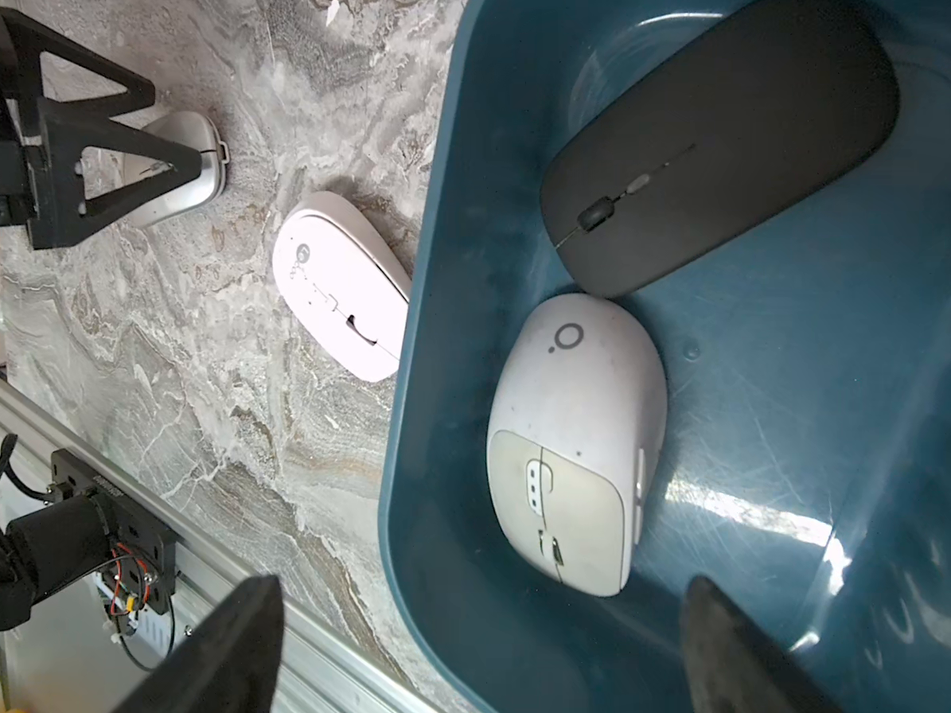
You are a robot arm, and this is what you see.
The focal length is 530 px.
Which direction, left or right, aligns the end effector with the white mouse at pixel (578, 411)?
right
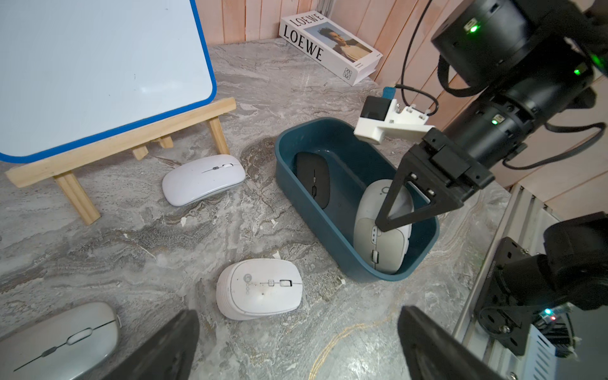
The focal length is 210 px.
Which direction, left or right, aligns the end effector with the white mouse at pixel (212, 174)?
left
